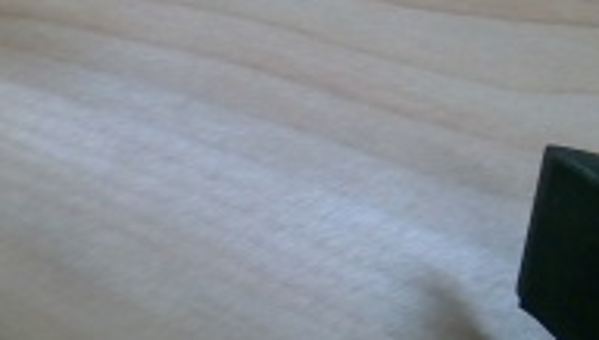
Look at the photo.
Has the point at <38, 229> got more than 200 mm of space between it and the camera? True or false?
false

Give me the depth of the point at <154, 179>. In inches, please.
4.4 in

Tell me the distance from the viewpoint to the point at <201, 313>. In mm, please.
104 mm

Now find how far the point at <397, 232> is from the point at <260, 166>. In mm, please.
24 mm

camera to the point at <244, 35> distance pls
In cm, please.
12.8 cm

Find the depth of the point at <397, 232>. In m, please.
0.115 m

